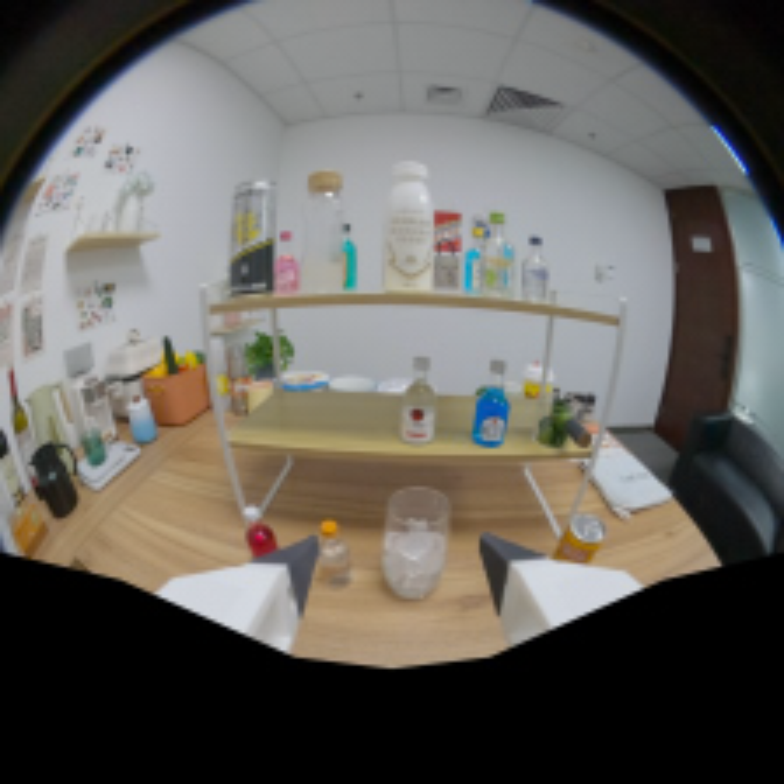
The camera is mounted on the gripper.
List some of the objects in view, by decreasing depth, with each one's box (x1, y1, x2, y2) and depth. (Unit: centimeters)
1. orange box: [144, 364, 210, 427], 68.0 cm
2. two-tier wooden shelf rack: [200, 280, 626, 514], 39.3 cm
3. white bottle: [522, 238, 550, 301], 36.8 cm
4. white bottle: [399, 357, 438, 444], 33.4 cm
5. blue liquor bottle: [472, 360, 511, 448], 32.9 cm
6. clear glass with ice: [382, 486, 452, 598], 32.8 cm
7. red bottle: [245, 508, 276, 556], 30.9 cm
8. small bottle with orange cap: [318, 518, 350, 588], 30.0 cm
9. white bottle: [382, 161, 434, 290], 27.7 cm
10. clear liquor bottle: [483, 214, 514, 298], 27.7 cm
11. glass jar with cork lid: [301, 172, 343, 294], 26.9 cm
12. black and silver can: [228, 182, 276, 294], 26.7 cm
13. yellow beverage can: [553, 514, 606, 564], 26.5 cm

